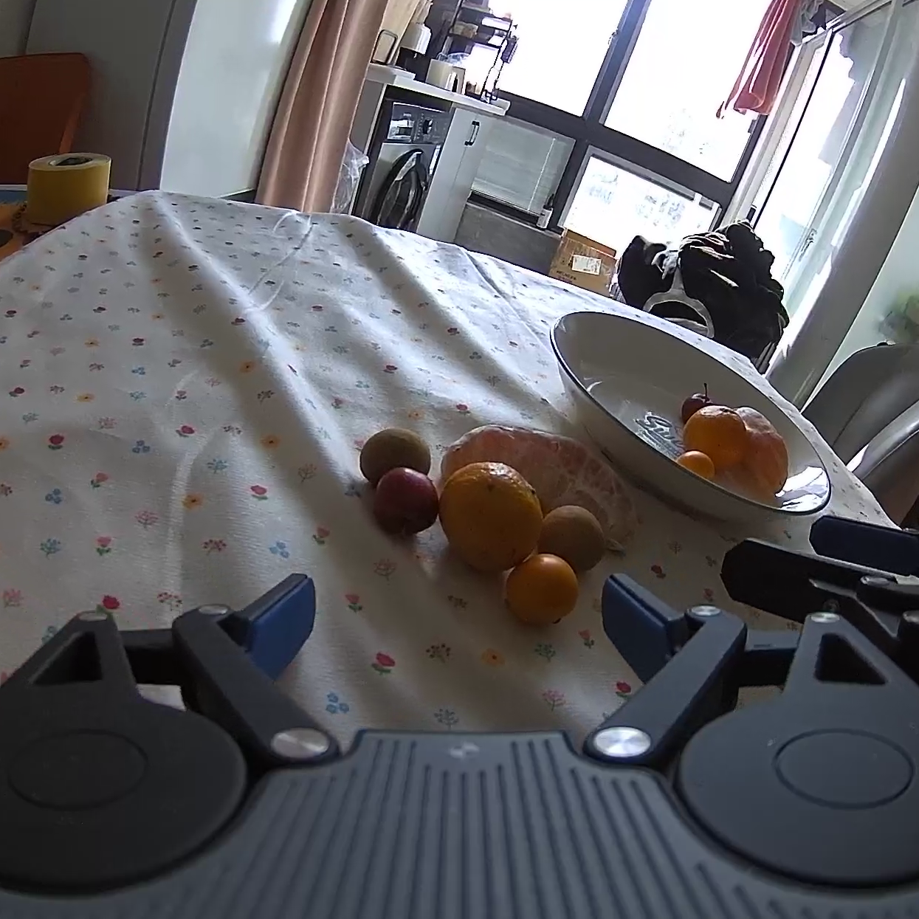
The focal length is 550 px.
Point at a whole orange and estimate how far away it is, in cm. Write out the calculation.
Location: (490, 514)
Endpoints: (470, 464), (513, 567)
Apparent size = √((513 - 470)² + (567 - 464)²) = 112 px
Actual size ≈ 4.0 cm
Distance from the camera = focal length · actual size / apparent size = 550 · 4.0 / 112 = 19.6 cm
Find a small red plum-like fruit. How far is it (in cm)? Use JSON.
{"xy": [405, 500], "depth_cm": 19.7}
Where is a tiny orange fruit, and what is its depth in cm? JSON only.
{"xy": [542, 589], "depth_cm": 18.4}
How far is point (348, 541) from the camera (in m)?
0.194
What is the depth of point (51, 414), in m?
0.184
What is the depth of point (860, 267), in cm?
103.4
